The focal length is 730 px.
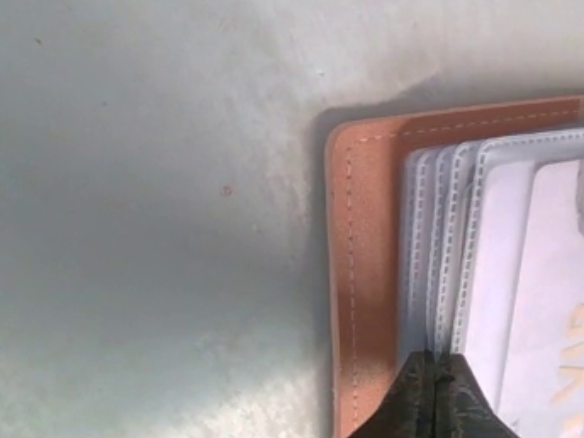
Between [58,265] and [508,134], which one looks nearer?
[58,265]

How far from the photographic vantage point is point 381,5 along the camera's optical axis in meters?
0.128

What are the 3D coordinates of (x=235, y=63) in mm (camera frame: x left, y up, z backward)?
(8, 24, -123)

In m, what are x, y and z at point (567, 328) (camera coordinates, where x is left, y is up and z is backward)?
(-0.063, -0.025, -0.158)

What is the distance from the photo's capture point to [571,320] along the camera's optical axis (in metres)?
0.157

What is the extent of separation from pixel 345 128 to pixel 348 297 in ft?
0.109

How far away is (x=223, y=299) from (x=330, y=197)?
0.027 meters

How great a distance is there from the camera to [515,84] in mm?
144

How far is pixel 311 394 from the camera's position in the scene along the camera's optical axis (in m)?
0.153

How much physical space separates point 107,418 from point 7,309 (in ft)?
0.091

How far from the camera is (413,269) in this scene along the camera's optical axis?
138 millimetres

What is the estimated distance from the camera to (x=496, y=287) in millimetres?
144

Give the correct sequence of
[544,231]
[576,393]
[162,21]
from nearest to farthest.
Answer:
[162,21] < [544,231] < [576,393]

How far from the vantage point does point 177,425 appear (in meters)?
0.143

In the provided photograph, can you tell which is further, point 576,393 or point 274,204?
point 576,393

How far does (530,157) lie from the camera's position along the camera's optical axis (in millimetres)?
137

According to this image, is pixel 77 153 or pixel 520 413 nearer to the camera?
pixel 77 153

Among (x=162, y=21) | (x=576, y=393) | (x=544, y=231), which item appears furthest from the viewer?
(x=576, y=393)

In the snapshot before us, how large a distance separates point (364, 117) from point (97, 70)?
1.77 inches

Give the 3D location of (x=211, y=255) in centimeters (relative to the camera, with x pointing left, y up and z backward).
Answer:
(1.3, -0.7, -13.3)

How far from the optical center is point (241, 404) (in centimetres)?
14.7
